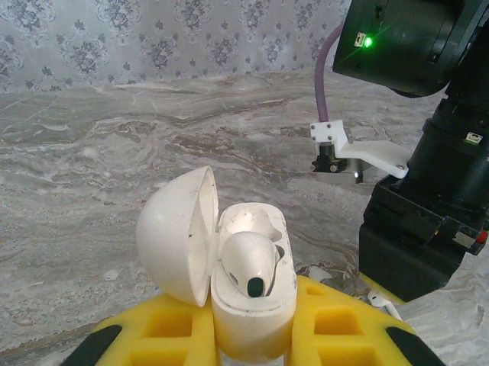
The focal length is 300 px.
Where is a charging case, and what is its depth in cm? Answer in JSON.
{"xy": [180, 235], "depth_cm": 6.3}
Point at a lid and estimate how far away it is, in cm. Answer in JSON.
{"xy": [177, 221], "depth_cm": 6.6}
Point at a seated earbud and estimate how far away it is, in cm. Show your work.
Location: (250, 257)
Endpoints: (239, 290), (258, 233)
Apparent size = √((258 − 239)² + (290 − 233)²) = 60 px
Real size ≈ 1.4 cm
Depth = focal length × real size / apparent size = 300 × 1.4 / 60 = 7.0 cm
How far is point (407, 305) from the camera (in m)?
0.26
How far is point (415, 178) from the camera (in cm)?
19.7
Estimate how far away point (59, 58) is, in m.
0.45
